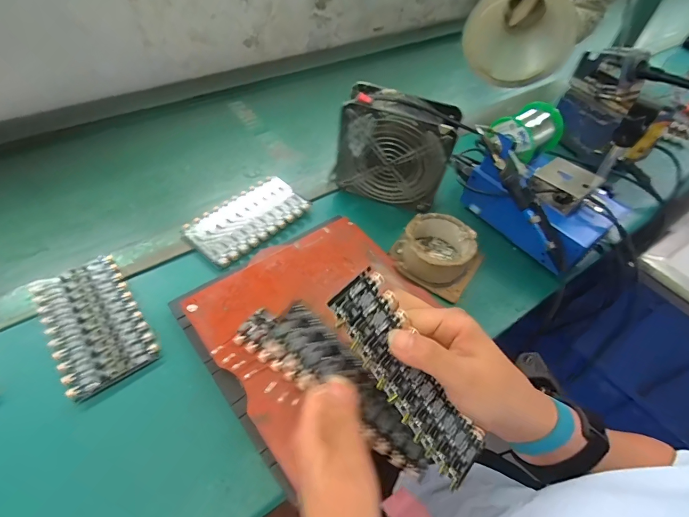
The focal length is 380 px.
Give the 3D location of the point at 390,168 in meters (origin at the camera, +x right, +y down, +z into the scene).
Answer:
(0.064, -0.124, 0.522)

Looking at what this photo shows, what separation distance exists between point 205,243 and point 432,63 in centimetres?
70.3

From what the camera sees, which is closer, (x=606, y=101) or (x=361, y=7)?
(x=606, y=101)

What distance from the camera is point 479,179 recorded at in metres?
0.539

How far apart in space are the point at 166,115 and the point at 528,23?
0.729 m

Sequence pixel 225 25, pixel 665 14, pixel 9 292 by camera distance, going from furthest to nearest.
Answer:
pixel 665 14 > pixel 225 25 > pixel 9 292

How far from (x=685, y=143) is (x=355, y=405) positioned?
35.23 inches

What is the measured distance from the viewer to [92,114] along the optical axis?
0.697 metres

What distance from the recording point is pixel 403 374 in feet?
0.849

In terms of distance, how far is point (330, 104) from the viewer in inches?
30.61

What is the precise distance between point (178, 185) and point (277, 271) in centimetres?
26.1

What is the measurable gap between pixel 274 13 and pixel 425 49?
36.1 centimetres

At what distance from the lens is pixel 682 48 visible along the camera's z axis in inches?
40.36

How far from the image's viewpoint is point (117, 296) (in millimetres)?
435

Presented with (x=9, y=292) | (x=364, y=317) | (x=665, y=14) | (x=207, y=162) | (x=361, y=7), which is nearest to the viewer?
(x=364, y=317)

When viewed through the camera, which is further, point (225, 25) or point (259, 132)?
point (225, 25)

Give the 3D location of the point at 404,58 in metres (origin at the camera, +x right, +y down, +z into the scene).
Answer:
(0.140, -0.468, 0.884)

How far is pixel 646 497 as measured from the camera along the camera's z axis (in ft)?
0.723

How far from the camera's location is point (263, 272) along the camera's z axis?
43.7 cm

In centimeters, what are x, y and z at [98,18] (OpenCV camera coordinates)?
(-42.2, -41.1, 65.0)

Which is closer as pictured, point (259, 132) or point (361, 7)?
point (259, 132)

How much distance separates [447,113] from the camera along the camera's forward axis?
1.588ft

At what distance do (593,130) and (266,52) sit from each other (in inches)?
27.11
